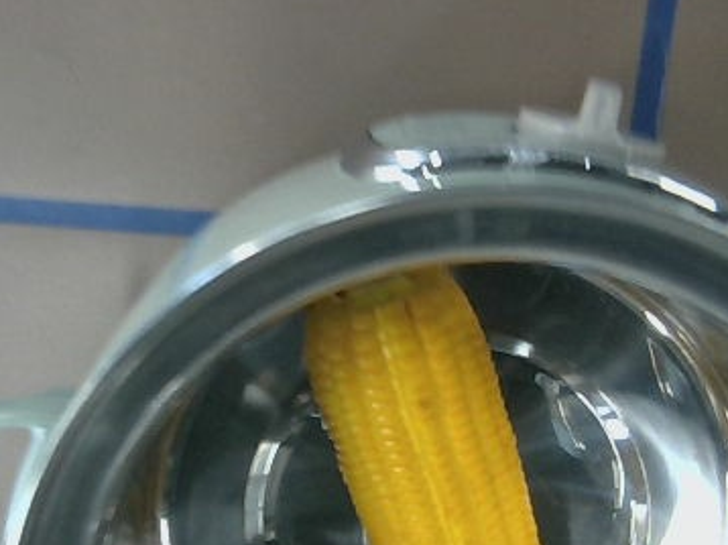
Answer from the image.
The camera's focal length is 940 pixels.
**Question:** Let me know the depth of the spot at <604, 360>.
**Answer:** Roughly 294 millimetres.

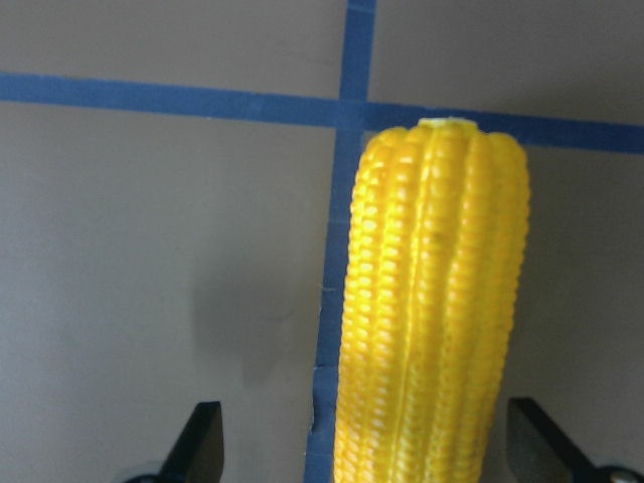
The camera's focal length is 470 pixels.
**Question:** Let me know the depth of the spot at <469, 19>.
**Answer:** Roughly 155 millimetres.

